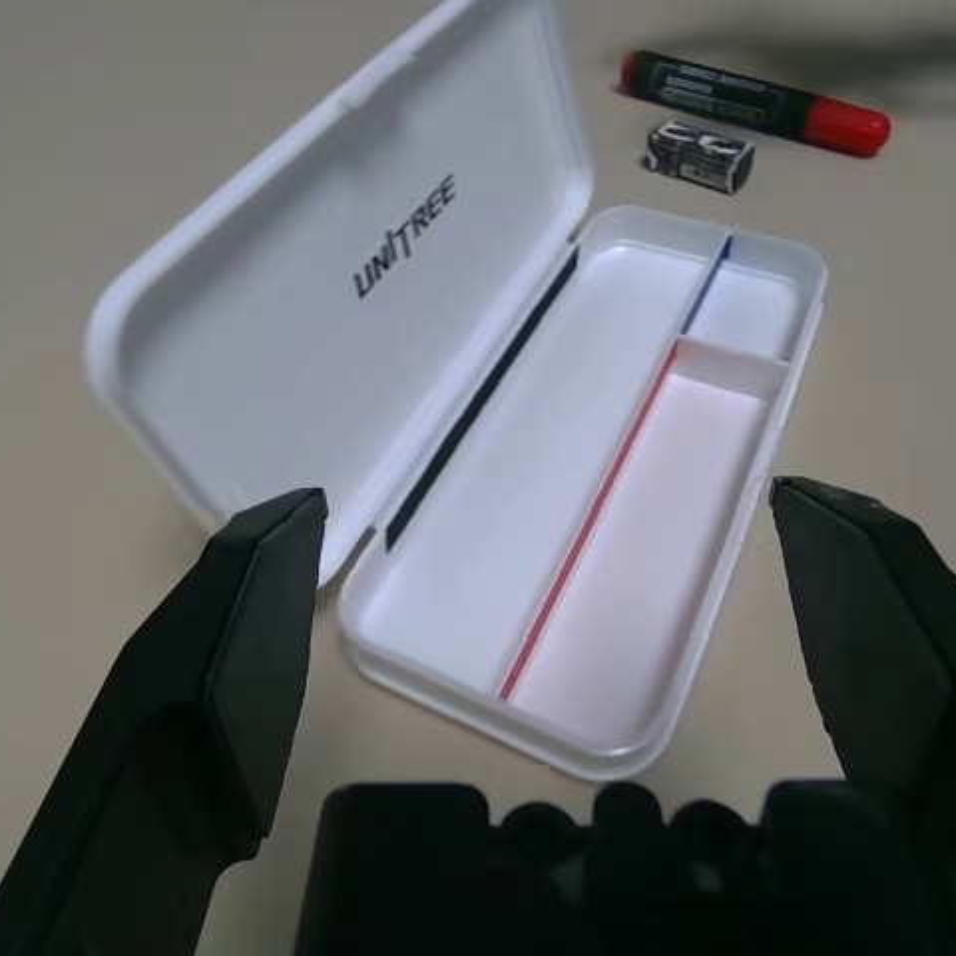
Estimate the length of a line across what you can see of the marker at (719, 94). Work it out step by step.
Real size ≈ 12.5 cm
Opposite edges: (622, 70), (887, 138)
Apparent size = √((887 - 622)² + (138 - 70)²) = 274 px
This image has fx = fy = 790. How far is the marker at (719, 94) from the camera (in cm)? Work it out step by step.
Depth = focal length × real size / apparent size = 790 × 12.5 / 274 = 36.0 cm
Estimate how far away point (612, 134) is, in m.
0.358
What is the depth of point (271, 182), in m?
0.172
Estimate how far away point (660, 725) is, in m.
0.178
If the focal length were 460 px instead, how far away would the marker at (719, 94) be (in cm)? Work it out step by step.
Depth = focal length × real size / apparent size = 460 × 12.5 / 274 = 21.0 cm
